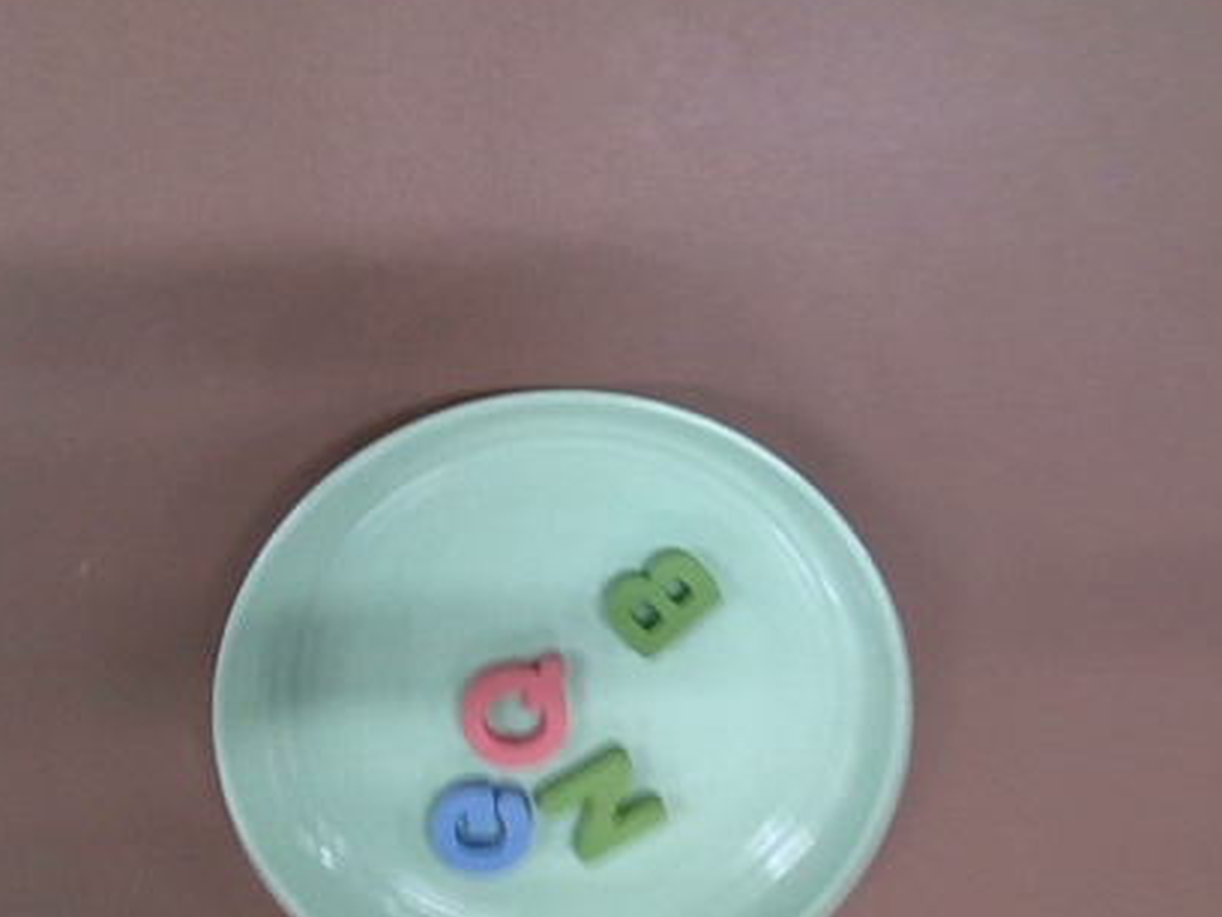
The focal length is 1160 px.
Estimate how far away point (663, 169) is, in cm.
31.0
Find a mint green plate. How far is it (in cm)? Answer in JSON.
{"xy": [459, 549], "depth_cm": 33.3}
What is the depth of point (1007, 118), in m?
0.312
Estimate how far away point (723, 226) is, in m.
0.315
